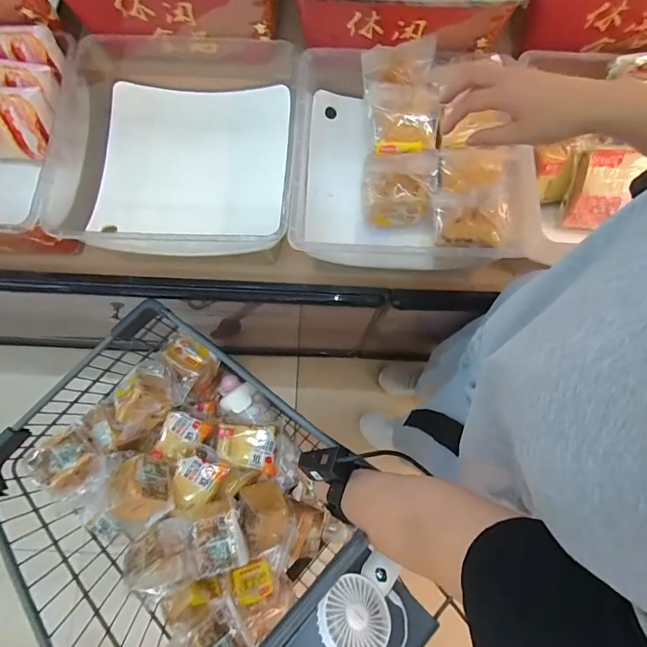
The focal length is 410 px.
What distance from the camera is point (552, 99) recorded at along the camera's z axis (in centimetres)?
35.5

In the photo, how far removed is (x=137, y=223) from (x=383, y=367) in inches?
35.07

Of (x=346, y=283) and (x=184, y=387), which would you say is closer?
(x=346, y=283)

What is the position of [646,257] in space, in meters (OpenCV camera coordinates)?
(0.165, -0.033, 0.208)

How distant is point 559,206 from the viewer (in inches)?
24.36

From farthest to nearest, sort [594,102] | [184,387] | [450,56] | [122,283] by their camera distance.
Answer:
[184,387]
[122,283]
[450,56]
[594,102]

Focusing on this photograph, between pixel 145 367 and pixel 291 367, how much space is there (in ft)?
1.944

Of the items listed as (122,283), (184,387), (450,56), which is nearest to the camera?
(450,56)

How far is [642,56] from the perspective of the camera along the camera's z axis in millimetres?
556

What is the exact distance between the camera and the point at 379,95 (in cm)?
50.5

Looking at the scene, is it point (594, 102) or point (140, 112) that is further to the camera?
point (140, 112)

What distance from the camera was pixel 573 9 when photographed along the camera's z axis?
1.670ft

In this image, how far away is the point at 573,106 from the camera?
35.1 cm

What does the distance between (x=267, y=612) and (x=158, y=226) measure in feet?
2.130

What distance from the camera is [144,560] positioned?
25.22 inches

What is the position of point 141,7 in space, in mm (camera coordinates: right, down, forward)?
(-229, -397, 513)

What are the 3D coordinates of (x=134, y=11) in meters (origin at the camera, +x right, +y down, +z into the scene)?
(-0.241, -0.399, 0.520)

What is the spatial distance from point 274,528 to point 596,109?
2.289 feet

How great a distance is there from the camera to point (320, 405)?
1295 mm

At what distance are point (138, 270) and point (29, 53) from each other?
0.997 feet

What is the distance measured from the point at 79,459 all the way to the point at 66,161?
0.466m

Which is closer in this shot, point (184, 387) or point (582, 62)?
point (582, 62)

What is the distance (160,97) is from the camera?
2.046ft
